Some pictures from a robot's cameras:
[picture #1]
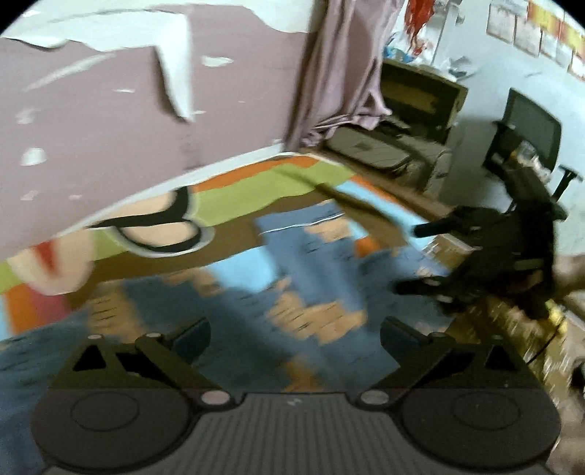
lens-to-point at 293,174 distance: 0.47 metres
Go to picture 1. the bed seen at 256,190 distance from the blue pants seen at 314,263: 0.17 metres
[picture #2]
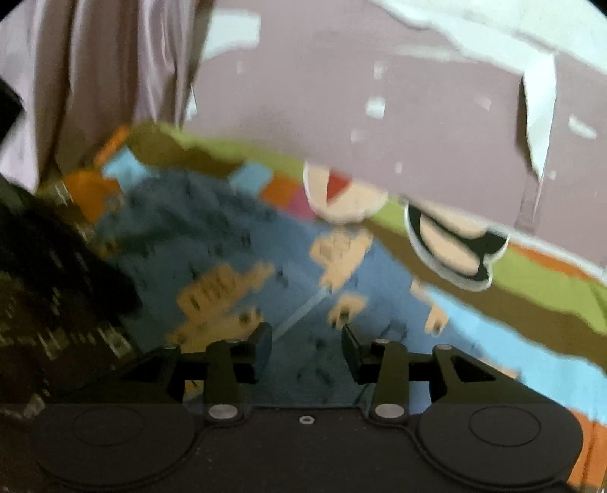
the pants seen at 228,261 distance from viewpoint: 0.23 metres
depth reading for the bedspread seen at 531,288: 0.26 metres
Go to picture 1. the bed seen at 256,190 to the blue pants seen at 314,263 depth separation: 0.09 metres
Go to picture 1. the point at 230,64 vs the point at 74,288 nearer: The point at 74,288
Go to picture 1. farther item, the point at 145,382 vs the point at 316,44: The point at 316,44
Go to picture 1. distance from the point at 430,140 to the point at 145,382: 0.80 metres
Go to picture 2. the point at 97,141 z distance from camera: 0.42 metres
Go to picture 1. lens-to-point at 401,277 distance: 0.35 metres
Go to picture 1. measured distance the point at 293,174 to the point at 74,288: 0.39 metres
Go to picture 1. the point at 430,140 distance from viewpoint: 0.65 metres
